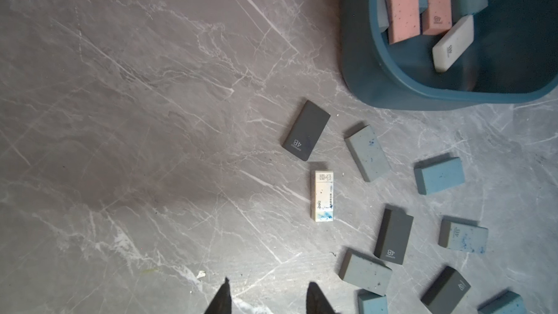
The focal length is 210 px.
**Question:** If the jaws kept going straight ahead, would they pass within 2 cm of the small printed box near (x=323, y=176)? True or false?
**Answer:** false

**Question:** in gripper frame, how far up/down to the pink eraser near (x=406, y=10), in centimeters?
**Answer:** The gripper should go 12.7 cm up.

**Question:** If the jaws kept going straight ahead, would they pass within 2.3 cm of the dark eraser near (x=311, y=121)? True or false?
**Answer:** false

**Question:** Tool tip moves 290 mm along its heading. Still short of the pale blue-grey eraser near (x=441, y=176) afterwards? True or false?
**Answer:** false

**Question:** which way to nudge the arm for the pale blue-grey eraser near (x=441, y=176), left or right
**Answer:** right

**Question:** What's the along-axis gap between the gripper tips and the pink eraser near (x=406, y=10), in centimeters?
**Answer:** It's 16.5 cm.

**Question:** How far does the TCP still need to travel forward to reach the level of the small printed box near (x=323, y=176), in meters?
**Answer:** Something like 0.101 m.

